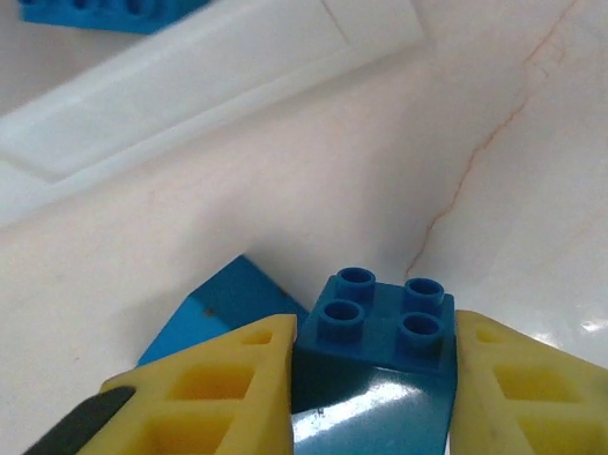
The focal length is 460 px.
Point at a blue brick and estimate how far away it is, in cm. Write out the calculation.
Position in the image: (373, 385)
Edges: (293, 361), (456, 361)
Apparent span = 456 - 293 = 163 px
Physical span ≈ 2.6 cm
Distance = focal length · physical span / apparent span = 460 · 2.6 / 163 = 7.3 cm
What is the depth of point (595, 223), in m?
0.127
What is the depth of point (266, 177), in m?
0.145
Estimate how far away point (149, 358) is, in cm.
12.7
